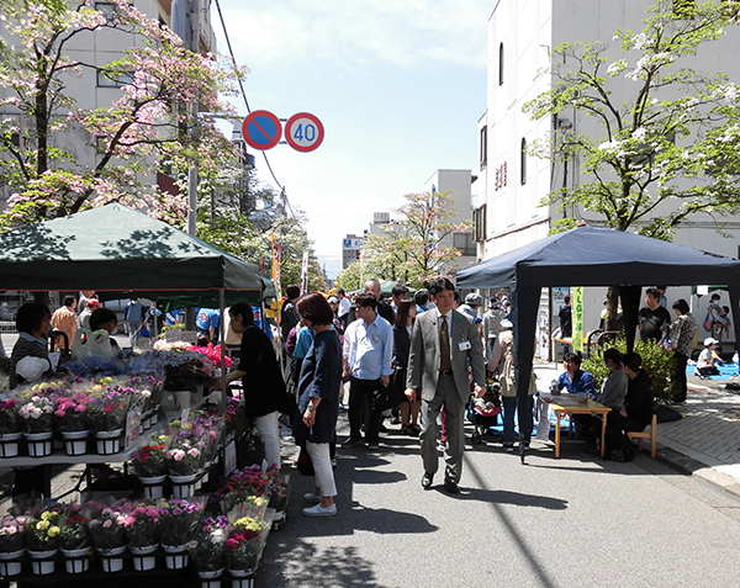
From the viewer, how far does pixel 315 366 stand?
4938 mm

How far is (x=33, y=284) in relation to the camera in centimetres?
440

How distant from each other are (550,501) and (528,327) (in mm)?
2033

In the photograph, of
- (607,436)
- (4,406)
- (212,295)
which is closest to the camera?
(4,406)

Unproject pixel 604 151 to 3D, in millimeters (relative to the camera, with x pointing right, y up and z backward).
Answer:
(4105, 2499, -9680)

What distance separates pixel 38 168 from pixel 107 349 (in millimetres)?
4392

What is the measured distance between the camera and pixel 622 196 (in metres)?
10.9

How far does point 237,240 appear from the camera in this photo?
1841 centimetres

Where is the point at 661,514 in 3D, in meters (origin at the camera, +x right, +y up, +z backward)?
(2.66, -2.01, -5.05)

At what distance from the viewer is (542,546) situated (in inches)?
171

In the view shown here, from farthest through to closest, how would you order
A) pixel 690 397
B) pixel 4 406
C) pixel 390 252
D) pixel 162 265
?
1. pixel 390 252
2. pixel 690 397
3. pixel 162 265
4. pixel 4 406

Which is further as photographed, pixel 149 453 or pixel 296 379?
pixel 296 379

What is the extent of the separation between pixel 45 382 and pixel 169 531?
59.9 inches

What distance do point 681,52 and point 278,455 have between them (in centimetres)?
964

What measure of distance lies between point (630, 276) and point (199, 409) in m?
5.11

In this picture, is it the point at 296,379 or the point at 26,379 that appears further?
the point at 296,379

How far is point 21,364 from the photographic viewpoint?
4.53 meters

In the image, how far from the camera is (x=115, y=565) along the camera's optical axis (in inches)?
140

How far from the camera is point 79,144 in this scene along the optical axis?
28.0m

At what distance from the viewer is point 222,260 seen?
4.48 metres

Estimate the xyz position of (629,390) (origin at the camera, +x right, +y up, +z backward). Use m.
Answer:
(3.33, -1.24, -7.12)

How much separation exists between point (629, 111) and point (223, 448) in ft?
32.6

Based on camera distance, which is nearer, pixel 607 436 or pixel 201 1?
pixel 607 436
